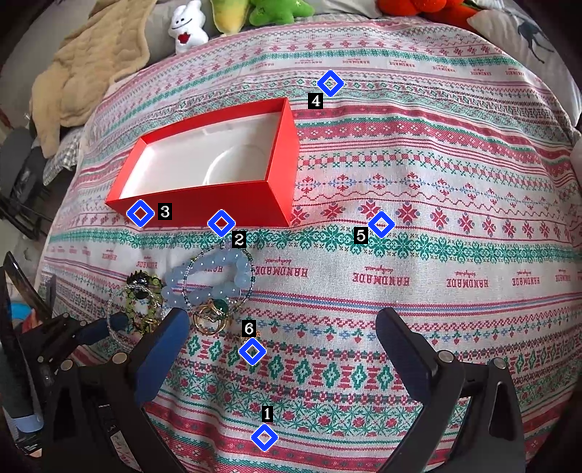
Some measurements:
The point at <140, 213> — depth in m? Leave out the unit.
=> 0.18
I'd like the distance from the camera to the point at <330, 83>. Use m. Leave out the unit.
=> 0.23
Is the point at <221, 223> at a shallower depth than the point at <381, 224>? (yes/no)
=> No.
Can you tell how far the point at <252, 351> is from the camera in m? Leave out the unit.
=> 0.14
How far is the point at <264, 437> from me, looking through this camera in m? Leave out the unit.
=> 0.11
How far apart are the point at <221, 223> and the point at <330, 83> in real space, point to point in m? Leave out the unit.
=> 0.23
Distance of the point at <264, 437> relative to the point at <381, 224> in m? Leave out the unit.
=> 0.18
